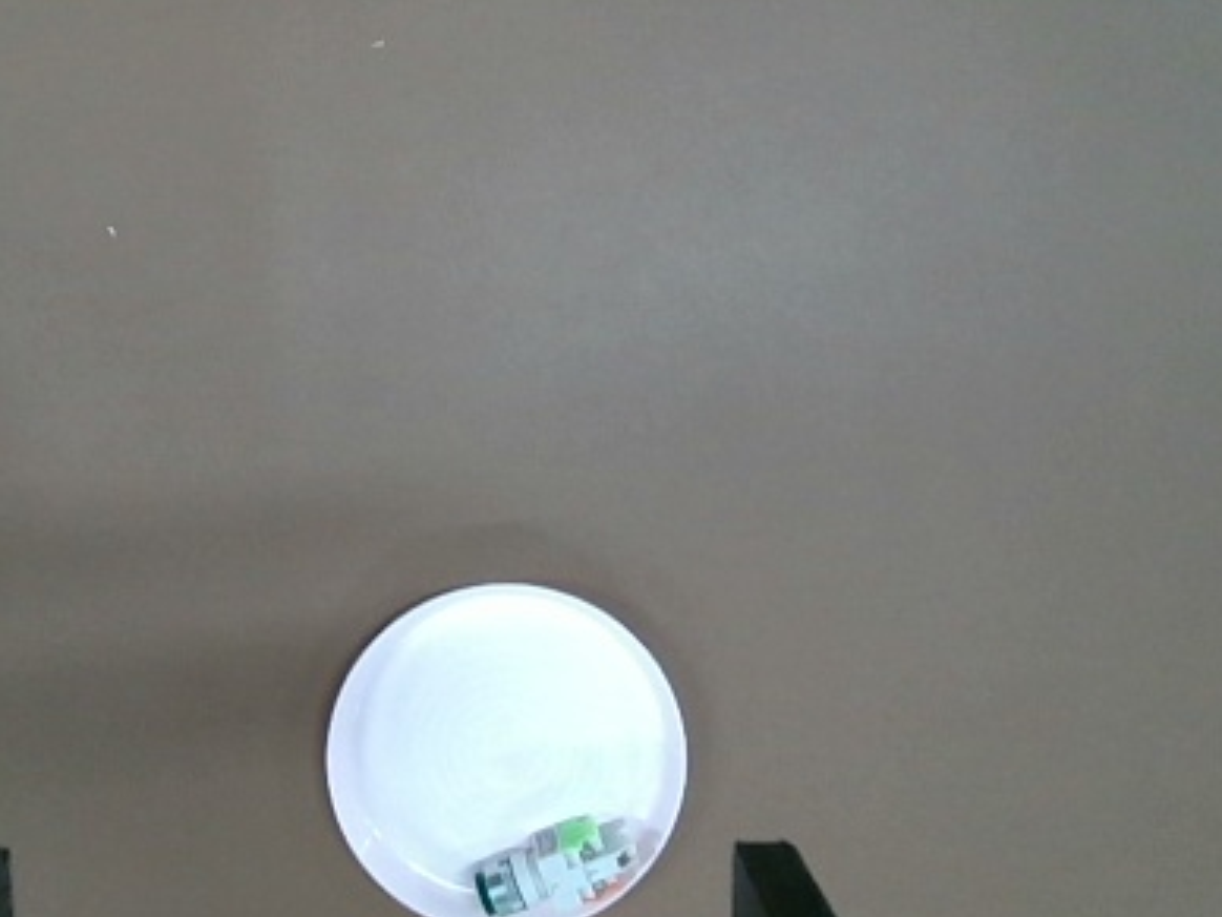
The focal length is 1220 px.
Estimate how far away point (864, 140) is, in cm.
61.8
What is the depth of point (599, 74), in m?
0.619
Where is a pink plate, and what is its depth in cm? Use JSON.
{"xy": [464, 720], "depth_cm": 63.1}
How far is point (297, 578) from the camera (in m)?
0.637
